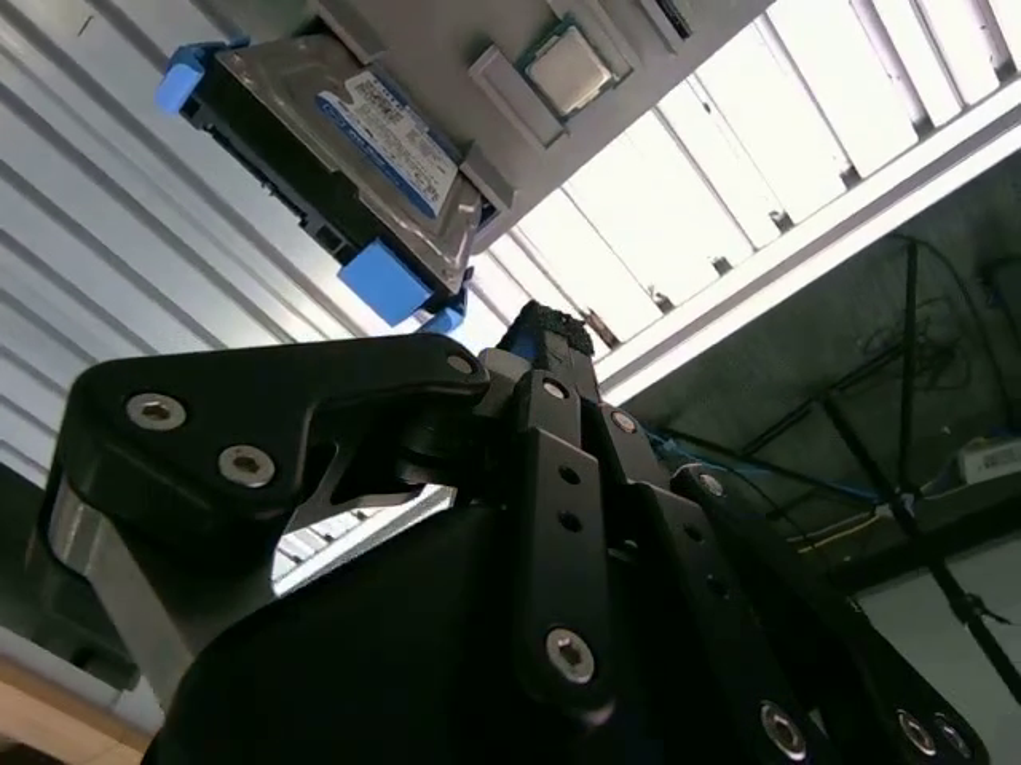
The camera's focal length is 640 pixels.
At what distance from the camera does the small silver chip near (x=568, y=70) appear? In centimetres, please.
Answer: ~30.3 centimetres.
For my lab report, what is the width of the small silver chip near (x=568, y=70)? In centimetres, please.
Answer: ~3.1 centimetres.
